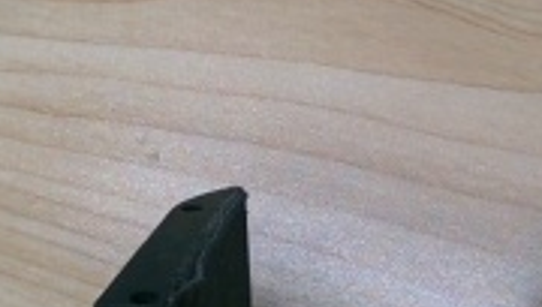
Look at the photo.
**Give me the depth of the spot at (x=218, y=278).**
8cm

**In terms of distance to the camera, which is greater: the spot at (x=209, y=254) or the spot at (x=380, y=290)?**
The spot at (x=380, y=290)

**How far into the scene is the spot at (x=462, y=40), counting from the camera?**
14cm

